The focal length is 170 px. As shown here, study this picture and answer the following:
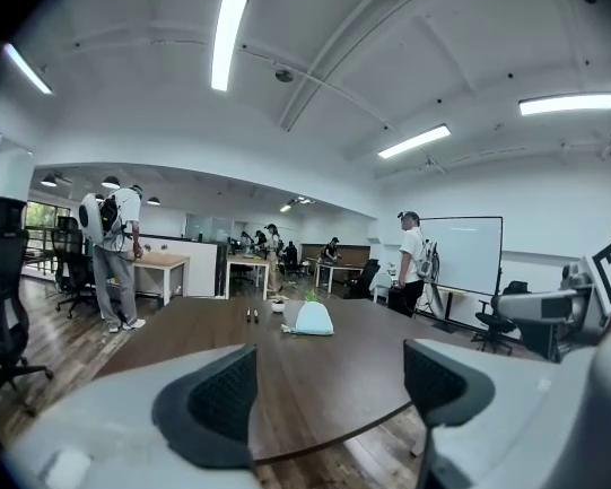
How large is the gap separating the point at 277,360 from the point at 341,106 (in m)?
3.21

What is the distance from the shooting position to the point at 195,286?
253.4 centimetres

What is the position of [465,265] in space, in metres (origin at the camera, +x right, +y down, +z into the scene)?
(1.818, 0.219, 1.426)

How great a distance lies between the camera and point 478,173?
1.96 meters

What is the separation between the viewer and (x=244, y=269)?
4293mm

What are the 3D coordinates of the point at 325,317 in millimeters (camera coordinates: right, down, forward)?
(79, 305, 662)

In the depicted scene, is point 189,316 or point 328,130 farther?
point 328,130

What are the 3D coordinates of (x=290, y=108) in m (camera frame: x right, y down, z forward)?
(-0.317, -2.338, 2.564)

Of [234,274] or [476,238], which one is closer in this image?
[476,238]

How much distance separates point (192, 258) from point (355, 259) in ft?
12.91

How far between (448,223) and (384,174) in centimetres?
237.5

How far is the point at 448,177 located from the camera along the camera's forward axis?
248.6 centimetres

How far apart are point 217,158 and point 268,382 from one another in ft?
10.68

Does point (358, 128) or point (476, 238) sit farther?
point (358, 128)

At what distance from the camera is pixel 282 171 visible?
3108 mm

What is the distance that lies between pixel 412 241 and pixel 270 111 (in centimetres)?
319.8

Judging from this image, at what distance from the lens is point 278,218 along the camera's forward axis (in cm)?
529.1

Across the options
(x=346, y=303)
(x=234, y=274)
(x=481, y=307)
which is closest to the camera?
(x=346, y=303)

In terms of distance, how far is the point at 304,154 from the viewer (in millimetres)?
3257

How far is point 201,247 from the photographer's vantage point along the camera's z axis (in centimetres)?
257.7

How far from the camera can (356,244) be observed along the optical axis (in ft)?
15.66

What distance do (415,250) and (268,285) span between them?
3.36 m

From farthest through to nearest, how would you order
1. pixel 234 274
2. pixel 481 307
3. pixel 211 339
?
pixel 234 274
pixel 481 307
pixel 211 339
